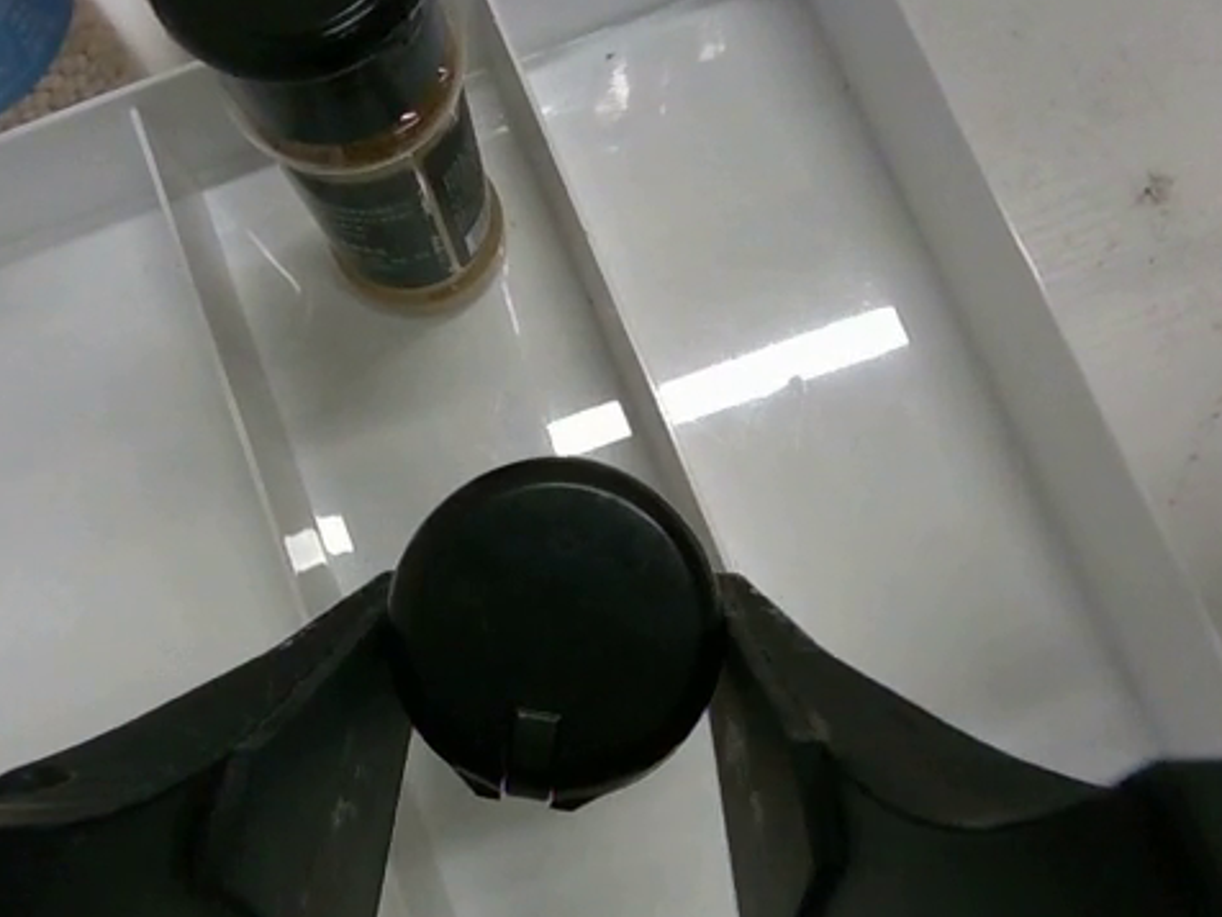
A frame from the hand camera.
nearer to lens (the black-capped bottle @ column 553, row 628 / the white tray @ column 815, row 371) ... the black-capped bottle
